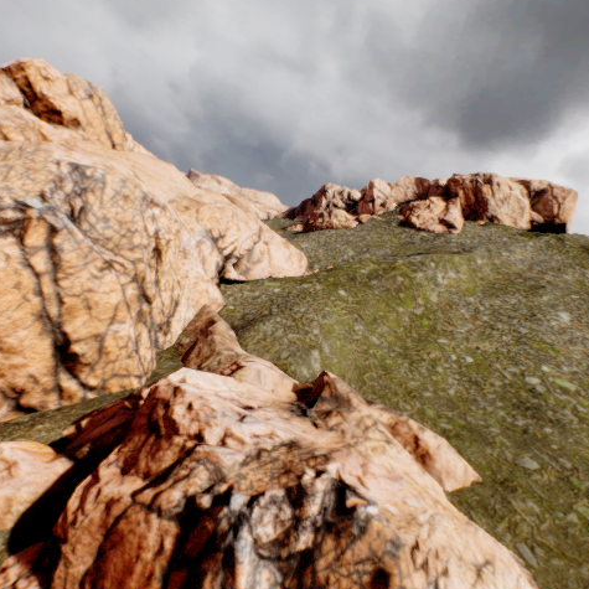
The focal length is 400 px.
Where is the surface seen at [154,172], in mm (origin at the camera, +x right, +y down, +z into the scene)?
(-14639, -12709, 42927)

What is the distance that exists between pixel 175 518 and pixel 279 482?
3.43m

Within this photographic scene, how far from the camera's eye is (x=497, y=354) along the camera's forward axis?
39.4 meters

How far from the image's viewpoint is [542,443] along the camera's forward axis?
26249mm

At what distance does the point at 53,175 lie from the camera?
2378cm

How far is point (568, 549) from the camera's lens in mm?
17568

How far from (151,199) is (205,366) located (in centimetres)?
1276

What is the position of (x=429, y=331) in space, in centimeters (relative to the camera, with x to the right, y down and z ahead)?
(1472, 408, 4227)

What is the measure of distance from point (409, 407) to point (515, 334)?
69.0 feet

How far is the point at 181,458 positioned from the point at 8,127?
32.0m

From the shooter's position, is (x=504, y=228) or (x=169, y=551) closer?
(x=169, y=551)

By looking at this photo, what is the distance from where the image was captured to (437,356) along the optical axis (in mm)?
38004

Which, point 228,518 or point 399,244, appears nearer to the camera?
point 228,518

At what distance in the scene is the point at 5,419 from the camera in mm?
23052

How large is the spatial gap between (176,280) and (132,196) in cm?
837

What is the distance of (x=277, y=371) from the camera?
28789mm

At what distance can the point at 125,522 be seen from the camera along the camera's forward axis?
513 inches

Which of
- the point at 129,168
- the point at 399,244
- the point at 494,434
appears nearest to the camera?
the point at 494,434

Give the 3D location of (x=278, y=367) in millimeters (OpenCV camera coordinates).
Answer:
(-1174, 5663, 30352)

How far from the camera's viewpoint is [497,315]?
155 ft

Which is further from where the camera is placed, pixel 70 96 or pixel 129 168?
pixel 70 96

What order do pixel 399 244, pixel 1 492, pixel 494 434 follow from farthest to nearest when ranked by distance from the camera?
pixel 399 244
pixel 494 434
pixel 1 492

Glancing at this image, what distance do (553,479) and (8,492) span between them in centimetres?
2819
